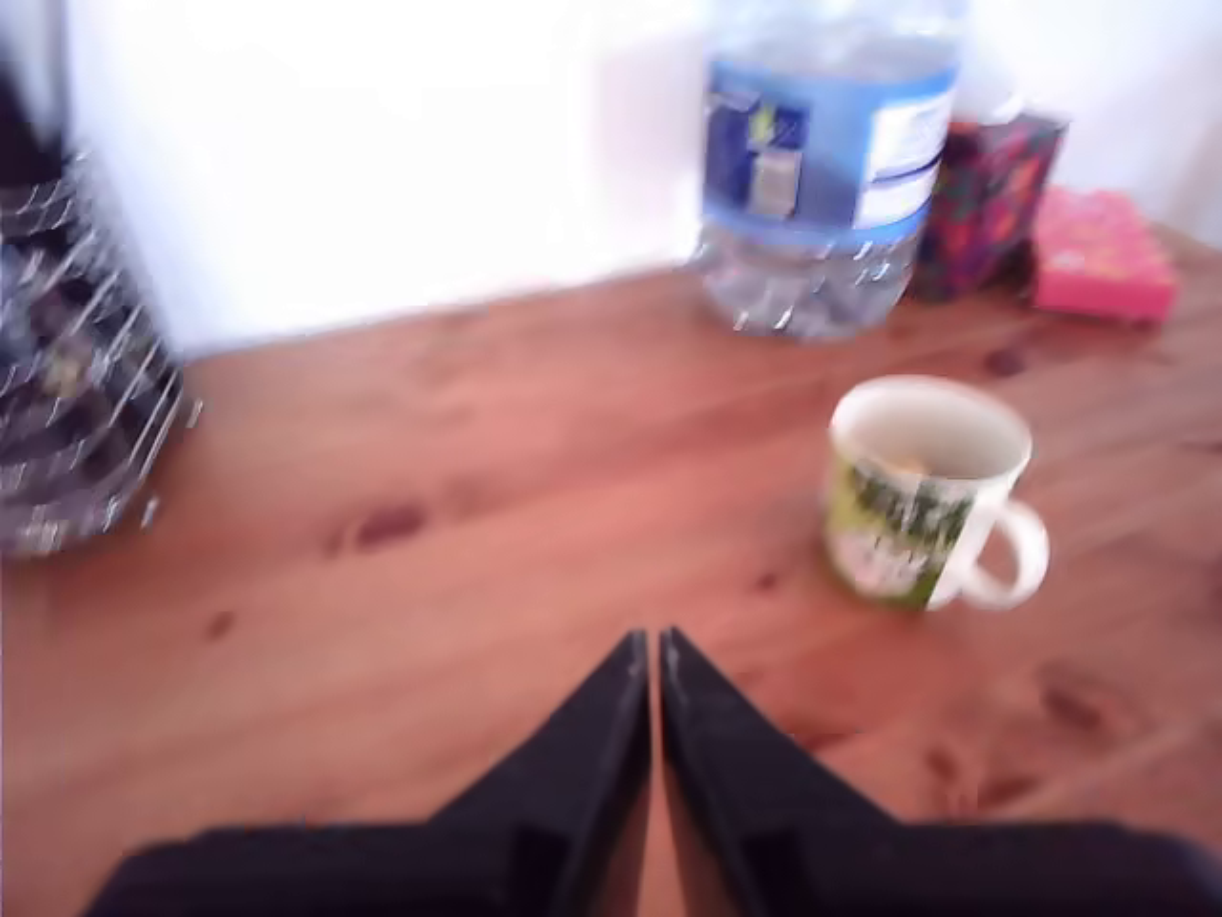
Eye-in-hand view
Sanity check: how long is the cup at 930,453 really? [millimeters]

Probably 107 mm.

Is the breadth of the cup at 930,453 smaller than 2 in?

no

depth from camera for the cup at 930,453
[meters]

0.421 m.

